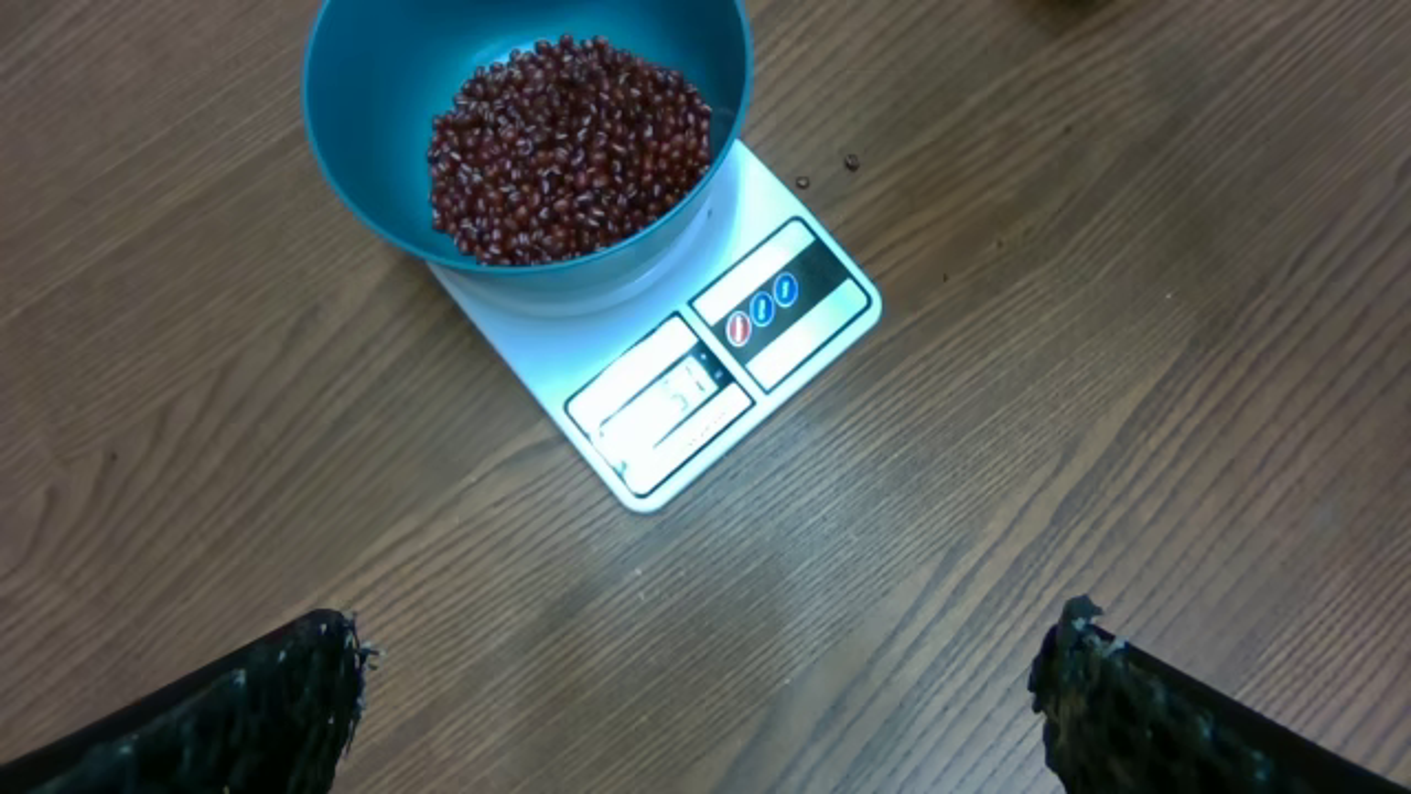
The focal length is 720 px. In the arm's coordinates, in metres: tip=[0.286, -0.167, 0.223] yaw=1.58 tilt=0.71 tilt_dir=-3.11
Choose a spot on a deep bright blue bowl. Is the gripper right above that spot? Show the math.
Deep bright blue bowl: pixel (393, 54)
Going straight down, the gripper lands at: (713, 604)
Offset right in the picture ≈ -0.137 m
Offset up in the picture ≈ 0.225 m
Picture right, in the arm's axes = (cos(yaw), sin(yaw)) = (cos(1.58), sin(1.58)) = (-0.009, 1.000)
Picture up, in the arm's axes = (-sin(yaw), cos(yaw)) = (-1.000, -0.009)
Move = offset right × picture right + offset up × picture up = -0.137 × (-0.009, 1.000) + 0.225 × (-1.000, -0.009) = (-0.224, -0.139) m
New position = tip + move = (0.286, -0.167) + (-0.224, -0.139) = (0.062, -0.306) m
Length of the move = √((-0.224)² + (-0.139)²) = 0.264 m
Lined up (within 0.02 m)? 0.264 ≥ 0.02, so no
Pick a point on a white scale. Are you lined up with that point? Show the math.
White scale: pixel (658, 360)
Going straight down, the gripper lands at: (713, 604)
Offset right in the picture ≈ -0.026 m
Offset up in the picture ≈ 0.106 m
Picture right, in the arm's axes = (cos(yaw), sin(yaw)) = (cos(1.58), sin(1.58)) = (-0.009, 1.000)
Picture up, in the arm's axes = (-sin(yaw), cos(yaw)) = (-1.000, -0.009)
Move = offset right × picture right + offset up × picture up = -0.026 × (-0.009, 1.000) + 0.106 × (-1.000, -0.009) = (-0.106, -0.027) m
New position = tip + move = (0.286, -0.167) + (-0.106, -0.027) = (0.180, -0.194) m
Length of the move = √((-0.106)² + (-0.027)²) = 0.109 m
Lined up (within 0.02 m)? 0.109 ≥ 0.02, so no
